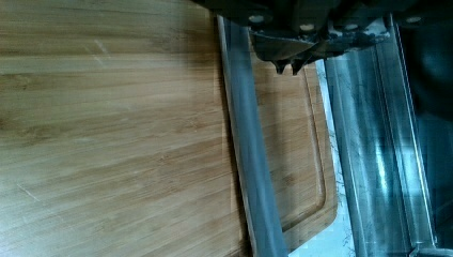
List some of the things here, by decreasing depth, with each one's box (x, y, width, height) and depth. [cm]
grey metal strip: [375, 31, 61, 216], 31.4 cm
stainless steel sink: [318, 28, 135, 228], 31.3 cm
grey metal strip: [218, 16, 70, 241], 18.1 cm
wooden cutting board: [0, 0, 337, 256], 15.3 cm

